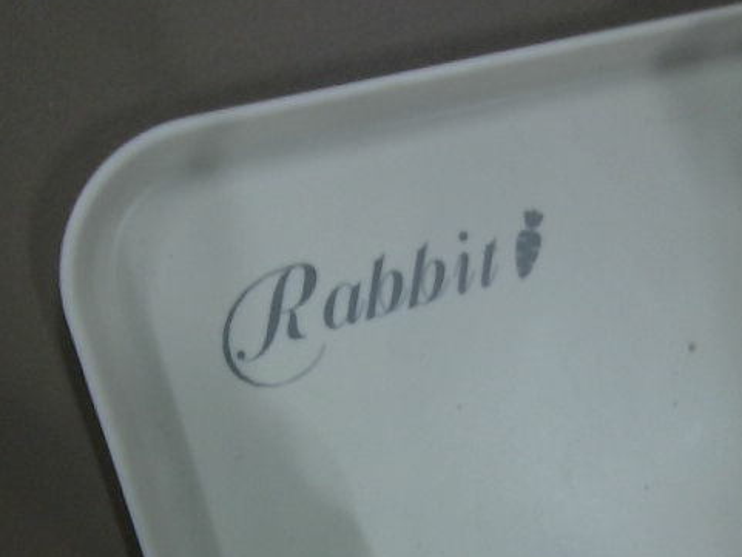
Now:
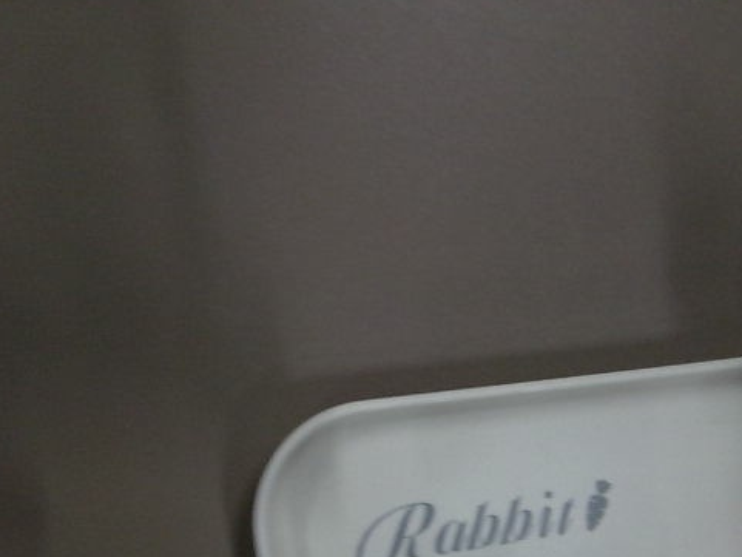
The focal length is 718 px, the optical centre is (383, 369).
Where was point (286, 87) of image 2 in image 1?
out of view
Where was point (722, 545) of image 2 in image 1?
[693, 283]
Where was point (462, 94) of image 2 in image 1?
out of view
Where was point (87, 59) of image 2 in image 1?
out of view
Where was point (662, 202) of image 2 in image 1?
out of view
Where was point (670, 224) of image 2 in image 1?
out of view
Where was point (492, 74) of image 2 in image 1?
out of view
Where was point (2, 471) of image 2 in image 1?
out of view
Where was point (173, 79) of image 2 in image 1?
out of view
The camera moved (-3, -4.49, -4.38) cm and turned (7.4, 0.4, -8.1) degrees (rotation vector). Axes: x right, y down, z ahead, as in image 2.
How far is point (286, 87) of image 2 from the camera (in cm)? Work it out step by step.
In image 1: out of view, so can't triangulate
Depth ≈ 19.1 cm
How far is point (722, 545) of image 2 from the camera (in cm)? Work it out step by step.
In image 1: (693, 283)
Lens distortion: small
With the camera's turn undone = (693, 283) rotated by (-7.4, -0.4, 8.1) degrees = (689, 420)
Parallax in y = 420 − 545 = -125 px
Pixels from centre = 420 − 369 = 51 px
Depth = (focal length × move down − pixels from centre × move ahead) / parallax = (718 × (-4.49) − 51 × (-4.38)) / (-125) = (-3223.82 − (-223.38)) / (-125) = -3000.44 / (-125) = 24.0 cm
